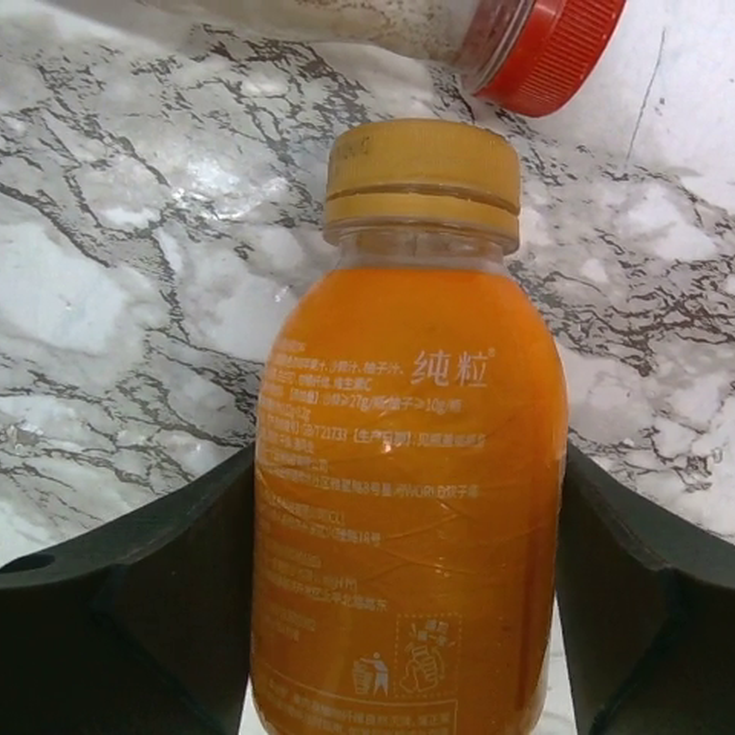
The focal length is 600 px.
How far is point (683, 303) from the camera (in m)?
0.16
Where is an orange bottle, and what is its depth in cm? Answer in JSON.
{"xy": [411, 450], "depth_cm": 9.5}
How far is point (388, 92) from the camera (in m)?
0.14
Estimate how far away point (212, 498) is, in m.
0.10
